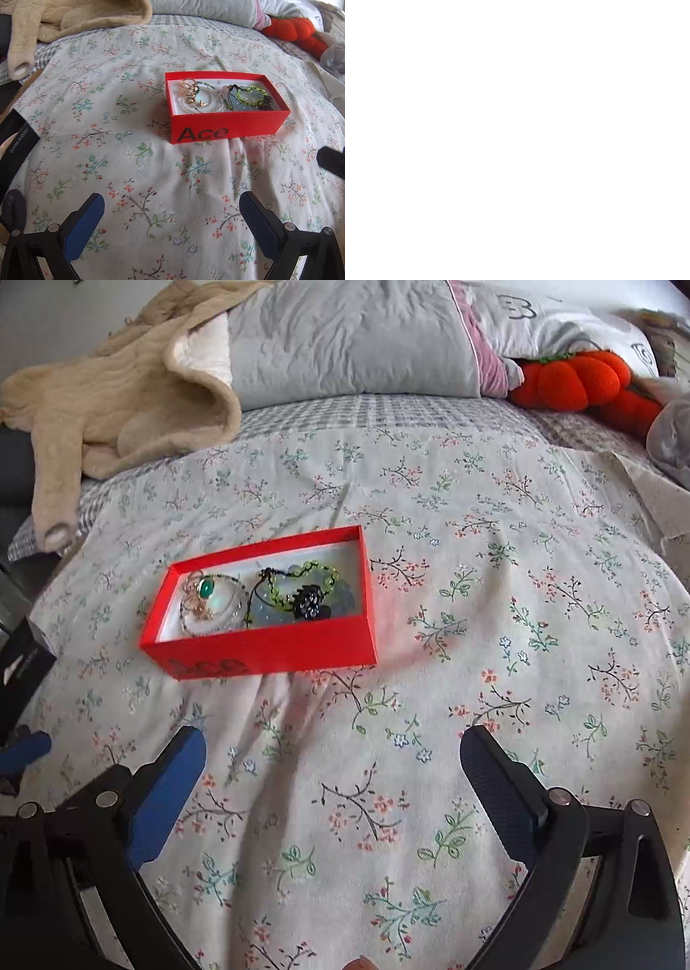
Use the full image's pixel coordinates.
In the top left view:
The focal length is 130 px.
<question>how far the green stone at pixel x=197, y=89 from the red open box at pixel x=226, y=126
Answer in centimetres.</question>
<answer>~6.8 cm</answer>
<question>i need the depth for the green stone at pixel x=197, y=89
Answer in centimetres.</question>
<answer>~21.9 cm</answer>
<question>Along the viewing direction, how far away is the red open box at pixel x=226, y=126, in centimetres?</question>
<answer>~20.1 cm</answer>
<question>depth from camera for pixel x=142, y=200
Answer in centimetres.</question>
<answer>~17.2 cm</answer>
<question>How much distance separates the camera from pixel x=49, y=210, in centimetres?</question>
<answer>~14.7 cm</answer>
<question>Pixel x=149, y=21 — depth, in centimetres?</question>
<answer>~43.2 cm</answer>
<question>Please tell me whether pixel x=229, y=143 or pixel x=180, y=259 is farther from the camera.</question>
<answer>pixel x=229, y=143</answer>
